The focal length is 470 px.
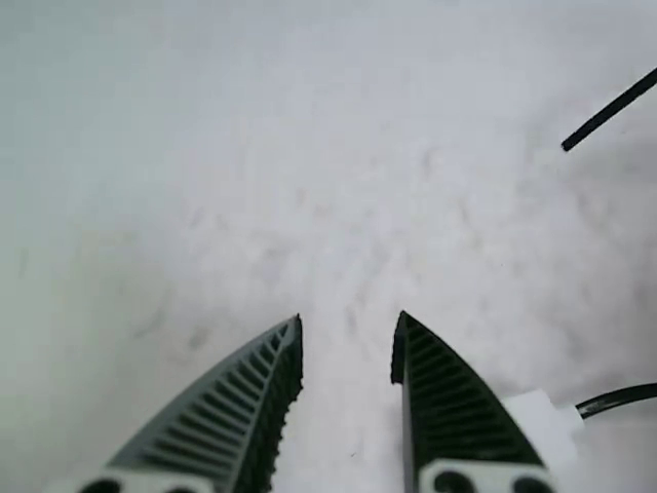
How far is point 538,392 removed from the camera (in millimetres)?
165

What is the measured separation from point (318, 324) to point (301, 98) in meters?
0.112

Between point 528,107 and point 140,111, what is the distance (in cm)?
18.6

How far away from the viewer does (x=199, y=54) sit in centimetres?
24.8

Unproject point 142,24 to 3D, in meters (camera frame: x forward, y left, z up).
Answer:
(0.262, 0.098, 0.121)

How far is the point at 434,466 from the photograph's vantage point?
0.078 meters

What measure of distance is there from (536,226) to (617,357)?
0.056 meters

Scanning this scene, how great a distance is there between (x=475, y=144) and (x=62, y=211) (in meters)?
0.192

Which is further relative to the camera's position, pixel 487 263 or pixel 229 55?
pixel 229 55

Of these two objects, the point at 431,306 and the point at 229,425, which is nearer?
the point at 229,425

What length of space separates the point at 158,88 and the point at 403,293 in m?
0.164

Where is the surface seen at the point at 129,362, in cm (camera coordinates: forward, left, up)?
(18.8, 7.6, -4.9)

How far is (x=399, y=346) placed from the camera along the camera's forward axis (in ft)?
0.387

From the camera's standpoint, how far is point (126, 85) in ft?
0.809

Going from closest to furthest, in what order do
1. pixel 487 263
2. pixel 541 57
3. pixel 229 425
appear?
pixel 229 425 → pixel 487 263 → pixel 541 57

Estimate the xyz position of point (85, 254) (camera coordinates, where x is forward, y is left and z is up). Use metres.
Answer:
(0.210, 0.104, -0.006)

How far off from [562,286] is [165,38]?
0.230m

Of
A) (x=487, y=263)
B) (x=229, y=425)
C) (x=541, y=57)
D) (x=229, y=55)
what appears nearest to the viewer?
(x=229, y=425)

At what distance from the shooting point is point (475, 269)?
0.609ft

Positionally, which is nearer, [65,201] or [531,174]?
[531,174]

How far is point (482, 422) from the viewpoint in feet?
0.289

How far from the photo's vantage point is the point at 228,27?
0.252 metres

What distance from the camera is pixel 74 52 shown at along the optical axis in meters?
0.261
